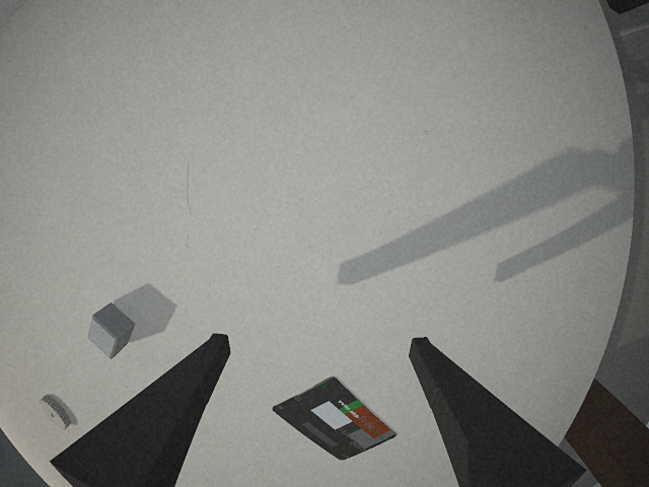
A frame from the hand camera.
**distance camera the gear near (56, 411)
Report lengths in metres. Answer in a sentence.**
I'd estimate 0.175 m.

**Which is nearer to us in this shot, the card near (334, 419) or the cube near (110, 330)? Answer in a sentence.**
Pretty sure it's the cube.

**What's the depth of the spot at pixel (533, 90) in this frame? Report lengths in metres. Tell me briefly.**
Maybe 0.124 m.

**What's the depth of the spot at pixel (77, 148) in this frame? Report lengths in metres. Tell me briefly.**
Estimated at 0.129 m.

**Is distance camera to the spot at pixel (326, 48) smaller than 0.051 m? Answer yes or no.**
No.

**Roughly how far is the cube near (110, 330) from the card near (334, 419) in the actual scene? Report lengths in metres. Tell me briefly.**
Close to 0.162 m.

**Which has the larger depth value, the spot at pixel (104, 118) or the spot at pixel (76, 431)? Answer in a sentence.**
The spot at pixel (76, 431), it's more distant.

